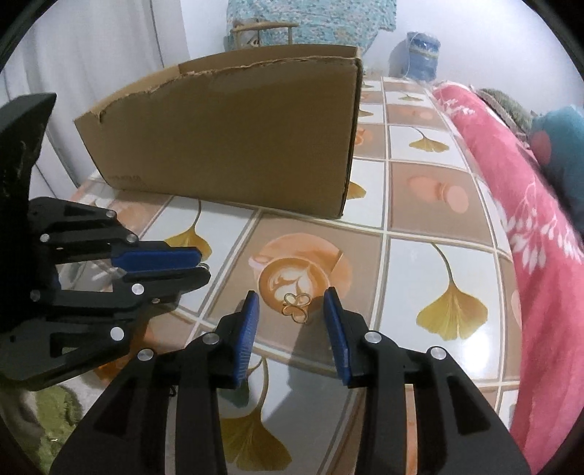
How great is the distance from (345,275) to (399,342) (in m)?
0.054

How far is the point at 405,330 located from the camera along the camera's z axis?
107mm

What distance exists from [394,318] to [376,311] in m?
0.011

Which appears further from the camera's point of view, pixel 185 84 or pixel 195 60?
pixel 195 60

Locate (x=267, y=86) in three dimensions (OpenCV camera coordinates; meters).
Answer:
(-0.011, -0.080, 0.096)

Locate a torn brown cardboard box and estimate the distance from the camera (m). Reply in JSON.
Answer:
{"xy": [234, 146], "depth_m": 0.134}

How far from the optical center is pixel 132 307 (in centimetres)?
8.6

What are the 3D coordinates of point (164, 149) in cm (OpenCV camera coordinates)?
(-10.0, -7.4, 14.8)

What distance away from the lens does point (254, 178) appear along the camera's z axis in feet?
0.506

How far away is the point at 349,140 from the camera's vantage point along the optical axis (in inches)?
4.42

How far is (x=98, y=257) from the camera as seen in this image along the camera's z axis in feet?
0.334

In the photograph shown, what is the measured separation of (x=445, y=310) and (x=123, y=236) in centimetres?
20.0

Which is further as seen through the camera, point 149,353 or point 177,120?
point 177,120

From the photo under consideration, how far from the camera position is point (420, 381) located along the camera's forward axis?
6.2 cm

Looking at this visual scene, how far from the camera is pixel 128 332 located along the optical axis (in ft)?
0.252

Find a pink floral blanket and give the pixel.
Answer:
(511,190)

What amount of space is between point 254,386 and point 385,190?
6.90 inches

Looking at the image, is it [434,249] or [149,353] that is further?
[434,249]

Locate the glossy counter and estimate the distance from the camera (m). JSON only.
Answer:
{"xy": [420, 190], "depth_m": 0.169}

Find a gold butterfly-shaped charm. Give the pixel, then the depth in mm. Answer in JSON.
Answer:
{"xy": [296, 306], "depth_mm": 126}

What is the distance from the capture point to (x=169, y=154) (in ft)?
0.500
